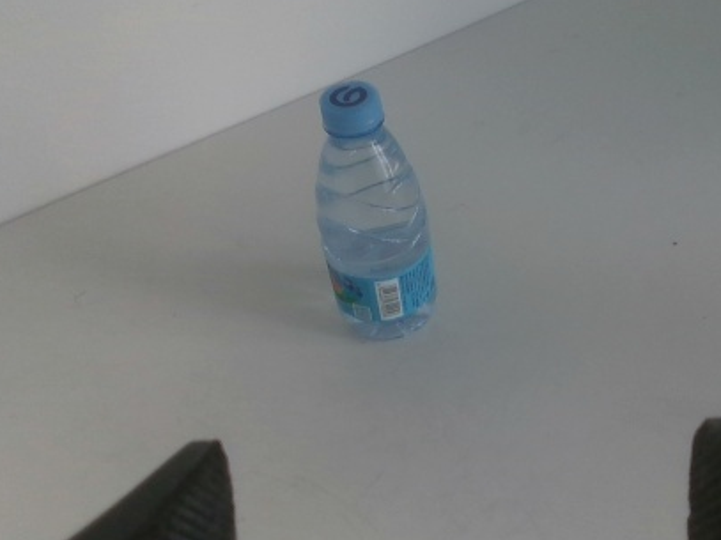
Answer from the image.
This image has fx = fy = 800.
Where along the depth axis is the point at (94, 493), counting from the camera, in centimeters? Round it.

47 centimeters

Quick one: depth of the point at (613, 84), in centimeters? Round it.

69 centimeters

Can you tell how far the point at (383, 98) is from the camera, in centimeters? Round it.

73 centimeters

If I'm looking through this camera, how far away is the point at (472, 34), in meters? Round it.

0.79 meters

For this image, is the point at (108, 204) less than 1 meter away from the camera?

Yes

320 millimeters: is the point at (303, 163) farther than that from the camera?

Yes

